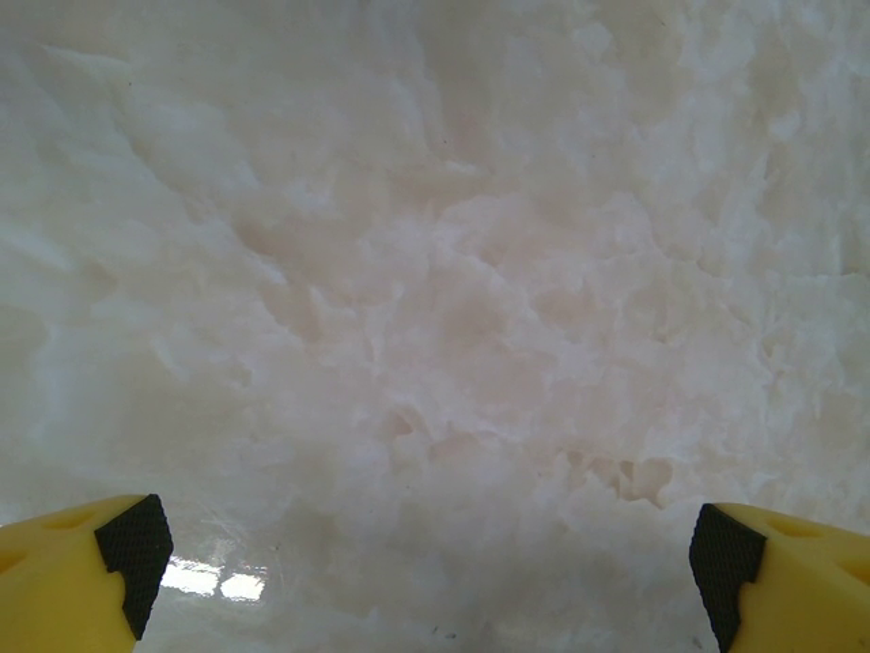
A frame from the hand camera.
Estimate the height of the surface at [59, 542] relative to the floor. 11.8 centimeters
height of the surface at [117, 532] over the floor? 11.2 centimeters
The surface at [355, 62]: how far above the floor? 0.0 centimeters
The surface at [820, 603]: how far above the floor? 16.6 centimeters
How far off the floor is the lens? 20.0 centimeters
